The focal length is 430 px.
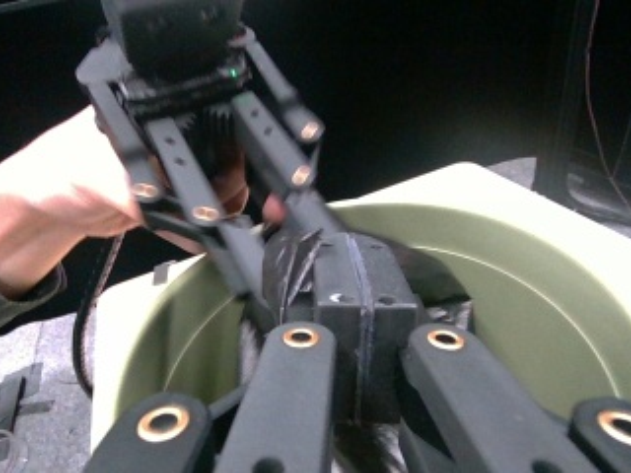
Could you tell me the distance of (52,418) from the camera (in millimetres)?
1244

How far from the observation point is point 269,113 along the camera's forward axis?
183 millimetres

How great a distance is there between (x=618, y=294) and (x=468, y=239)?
0.084m

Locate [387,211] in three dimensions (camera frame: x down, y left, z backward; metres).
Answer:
(-0.015, -0.044, -0.263)

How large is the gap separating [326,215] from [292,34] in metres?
1.056

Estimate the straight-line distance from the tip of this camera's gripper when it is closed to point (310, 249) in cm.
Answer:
1.8

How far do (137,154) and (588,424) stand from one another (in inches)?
5.91

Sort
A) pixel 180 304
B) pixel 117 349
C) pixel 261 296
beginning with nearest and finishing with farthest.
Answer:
pixel 261 296
pixel 180 304
pixel 117 349

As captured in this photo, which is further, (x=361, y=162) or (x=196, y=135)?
(x=361, y=162)

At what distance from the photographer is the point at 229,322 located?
0.830 feet

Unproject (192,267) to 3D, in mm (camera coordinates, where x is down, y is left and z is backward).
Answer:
(17, 69, -236)

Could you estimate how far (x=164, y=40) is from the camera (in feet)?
0.533

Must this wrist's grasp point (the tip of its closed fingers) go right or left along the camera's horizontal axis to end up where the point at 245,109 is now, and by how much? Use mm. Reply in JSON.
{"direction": "left", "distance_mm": 35}

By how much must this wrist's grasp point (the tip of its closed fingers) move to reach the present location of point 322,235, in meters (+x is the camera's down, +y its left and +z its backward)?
(-0.007, 0.004, -0.025)

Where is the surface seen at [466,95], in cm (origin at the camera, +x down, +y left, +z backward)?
(-44.6, -47.6, -136.3)

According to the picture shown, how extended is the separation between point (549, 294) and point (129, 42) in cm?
21.6

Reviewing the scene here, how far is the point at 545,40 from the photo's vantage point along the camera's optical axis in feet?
4.486

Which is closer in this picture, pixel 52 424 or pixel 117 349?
pixel 117 349

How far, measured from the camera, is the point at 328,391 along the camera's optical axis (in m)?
0.057

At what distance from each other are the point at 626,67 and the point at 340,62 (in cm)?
89.0

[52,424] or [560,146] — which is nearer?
[52,424]

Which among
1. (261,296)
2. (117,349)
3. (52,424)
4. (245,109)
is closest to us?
(261,296)

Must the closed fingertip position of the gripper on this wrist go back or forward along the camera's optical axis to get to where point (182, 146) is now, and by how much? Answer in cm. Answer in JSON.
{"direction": "forward", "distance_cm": 4.7}

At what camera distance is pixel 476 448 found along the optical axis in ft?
0.162

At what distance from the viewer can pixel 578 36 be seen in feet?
4.214

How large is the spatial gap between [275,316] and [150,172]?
70mm

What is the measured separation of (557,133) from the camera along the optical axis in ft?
4.752
